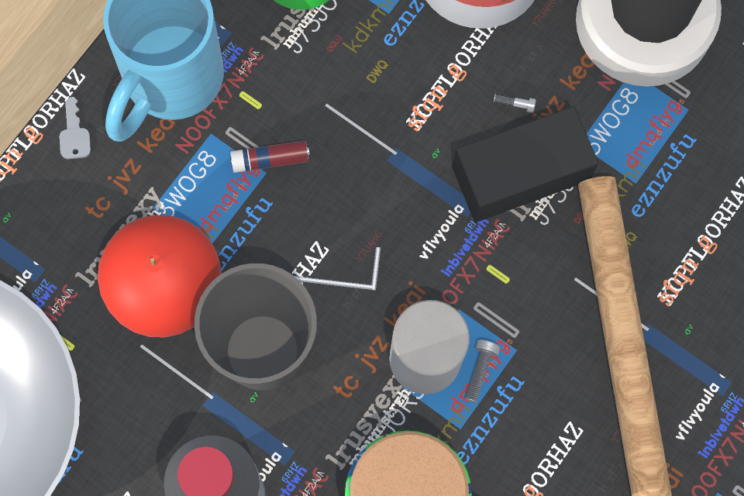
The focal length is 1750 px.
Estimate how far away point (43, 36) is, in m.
2.052
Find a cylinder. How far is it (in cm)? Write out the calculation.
Position in the image: (428, 346)
Endpoints: (391, 341), (465, 353)
Apparent span = sqrt((465 - 391)**2 + (353 - 341)**2) = 75 px
Real span ~ 4.5 cm
Depth = focal length * real span / apparent span = 1750 * 4.5 / 75 = 105.0 cm
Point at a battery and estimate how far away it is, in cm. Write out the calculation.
Position in the image: (270, 156)
Endpoints: (232, 162), (309, 150)
Apparent span = sqrt((309 - 232)**2 + (162 - 150)**2) = 78 px
Real span ~ 5.1 cm
Depth = focal length * real span / apparent span = 1750 * 5.1 / 78 = 114.4 cm
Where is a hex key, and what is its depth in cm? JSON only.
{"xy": [349, 284], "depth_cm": 113.4}
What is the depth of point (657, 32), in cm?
112.2
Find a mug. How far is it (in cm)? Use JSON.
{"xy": [161, 45], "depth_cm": 116.8}
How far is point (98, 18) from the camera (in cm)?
205.8
